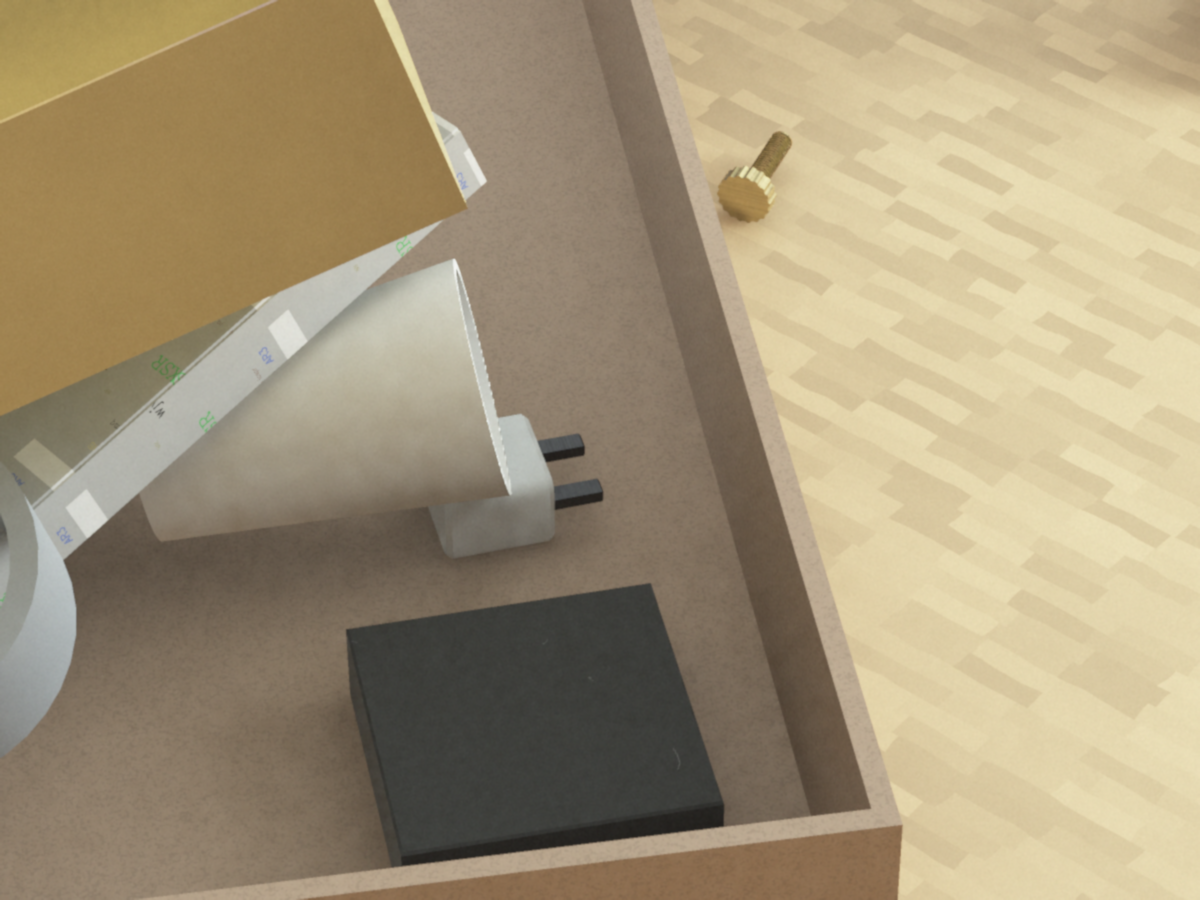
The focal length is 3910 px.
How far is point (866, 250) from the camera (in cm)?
131.1
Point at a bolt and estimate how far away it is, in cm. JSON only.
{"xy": [754, 182], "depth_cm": 131.0}
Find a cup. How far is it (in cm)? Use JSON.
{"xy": [350, 423], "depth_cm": 113.1}
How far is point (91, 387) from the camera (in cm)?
111.9
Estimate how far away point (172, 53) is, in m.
0.981
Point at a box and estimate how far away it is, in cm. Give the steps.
Pixel: (529, 728)
Opposite edges: (365, 753), (690, 704)
Span in the image = √((690 - 365)² + (753 - 704)²) = 329 px
Actual span ≈ 9.3 cm
Distance = focal length × actual span / span in the image = 3910 × 9.3 / 329 = 110.5 cm
